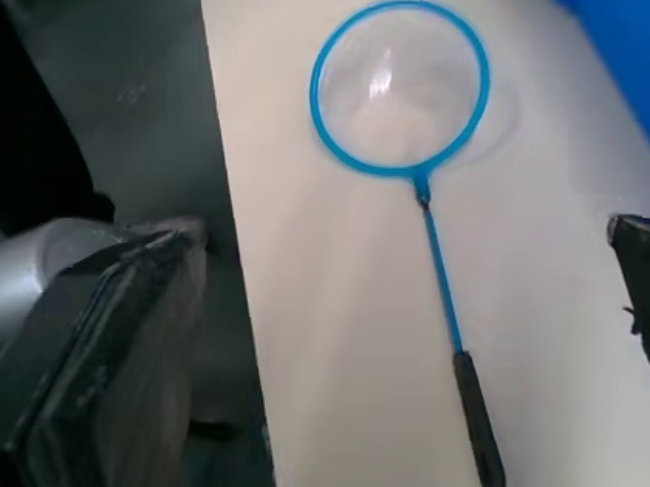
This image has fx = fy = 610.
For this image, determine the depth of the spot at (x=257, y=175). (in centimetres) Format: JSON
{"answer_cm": 25}
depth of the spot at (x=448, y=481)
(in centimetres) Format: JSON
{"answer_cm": 18}
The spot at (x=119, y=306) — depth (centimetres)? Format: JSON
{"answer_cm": 7}
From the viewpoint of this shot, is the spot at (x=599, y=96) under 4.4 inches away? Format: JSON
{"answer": false}
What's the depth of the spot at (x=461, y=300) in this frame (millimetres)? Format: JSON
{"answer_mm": 205}
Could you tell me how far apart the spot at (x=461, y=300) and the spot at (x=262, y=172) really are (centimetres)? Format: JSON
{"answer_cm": 10}
